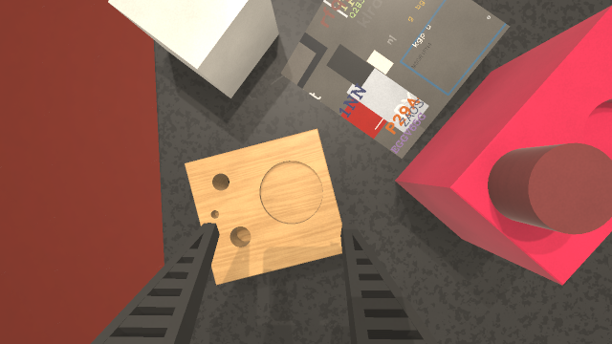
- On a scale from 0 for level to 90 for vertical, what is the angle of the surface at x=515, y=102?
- 90 deg
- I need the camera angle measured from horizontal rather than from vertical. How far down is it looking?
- 89 deg
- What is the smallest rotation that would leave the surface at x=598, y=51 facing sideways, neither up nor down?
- 90 deg
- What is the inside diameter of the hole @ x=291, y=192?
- 38 millimetres
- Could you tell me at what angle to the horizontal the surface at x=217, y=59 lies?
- 90 deg
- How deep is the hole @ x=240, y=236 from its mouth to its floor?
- 14 millimetres
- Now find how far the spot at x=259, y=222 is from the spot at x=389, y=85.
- 122 millimetres
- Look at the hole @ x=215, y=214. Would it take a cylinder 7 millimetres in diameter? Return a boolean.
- false
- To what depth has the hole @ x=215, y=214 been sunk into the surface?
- 6 millimetres
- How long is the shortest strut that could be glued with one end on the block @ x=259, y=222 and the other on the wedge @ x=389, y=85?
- 21 millimetres
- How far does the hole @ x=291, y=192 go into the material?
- 3 millimetres
